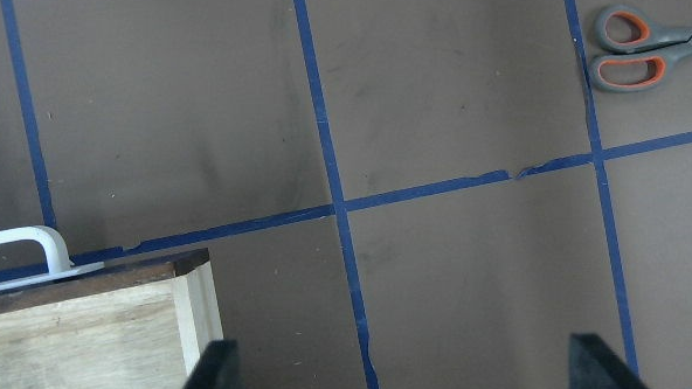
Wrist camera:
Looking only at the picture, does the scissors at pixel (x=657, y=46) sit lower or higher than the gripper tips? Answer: Higher
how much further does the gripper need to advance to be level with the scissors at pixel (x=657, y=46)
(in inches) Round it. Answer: Around 14 in
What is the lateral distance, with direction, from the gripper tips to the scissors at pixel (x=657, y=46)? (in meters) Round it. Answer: Right: 0.26 m
